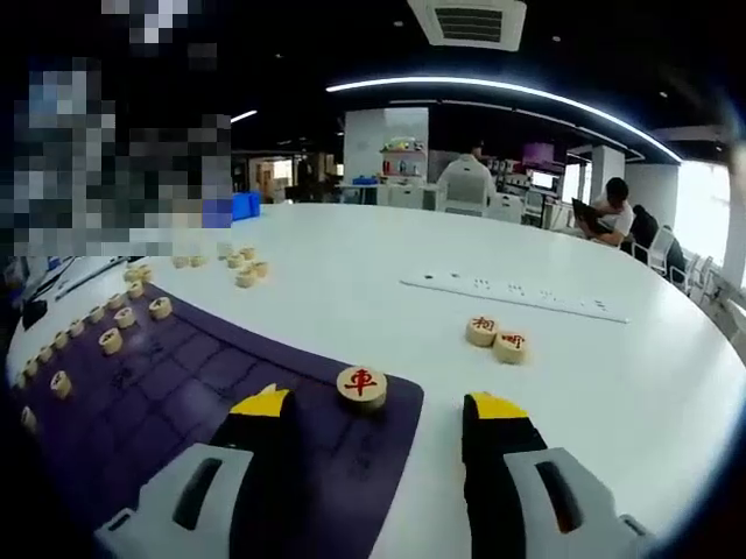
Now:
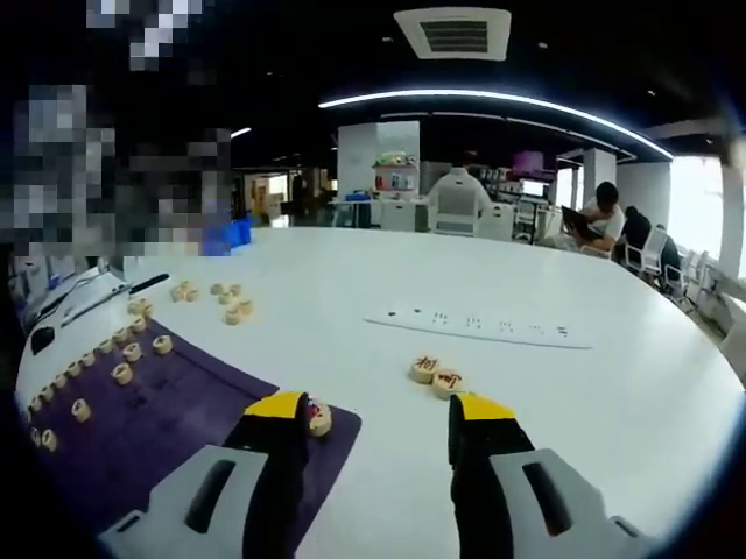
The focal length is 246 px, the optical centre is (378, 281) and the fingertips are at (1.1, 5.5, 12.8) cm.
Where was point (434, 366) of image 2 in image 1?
[493, 326]
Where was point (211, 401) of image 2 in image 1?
[222, 372]
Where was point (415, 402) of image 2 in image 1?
[480, 366]
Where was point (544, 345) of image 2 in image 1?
[587, 315]
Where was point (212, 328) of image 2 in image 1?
[222, 291]
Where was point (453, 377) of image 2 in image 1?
[517, 338]
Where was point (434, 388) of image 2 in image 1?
[496, 351]
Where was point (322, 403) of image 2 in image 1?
[376, 371]
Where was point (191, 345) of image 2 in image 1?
[199, 309]
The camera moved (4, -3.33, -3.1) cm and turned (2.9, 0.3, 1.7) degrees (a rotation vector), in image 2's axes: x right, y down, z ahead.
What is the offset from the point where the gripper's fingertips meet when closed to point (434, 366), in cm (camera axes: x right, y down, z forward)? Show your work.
Match in image 1: (493, 326)
Lens distortion: too large to triangulate
Estimated depth ≈ 20.2 cm
Right of the camera ≈ 4.9 cm
Down from the camera ≈ 7.4 cm
Offset = (right, down, depth) - fingertips = (4.9, 7.4, 20.2) - (1.1, 5.5, 12.8) = (3.8, 1.9, 7.4) cm
Between the fingers? no
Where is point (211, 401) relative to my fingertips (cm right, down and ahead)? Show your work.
Match in image 1: (222, 372)
Lens distortion: too large to triangulate
Estimated depth ≈ 15.6 cm
Right of the camera ≈ -14.3 cm
Down from the camera ≈ 10.3 cm
Offset = (right, down, depth) - fingertips = (-14.3, 10.3, 15.6) - (1.1, 5.5, 12.8) = (-15.4, 4.8, 2.8) cm
Between the fingers? no
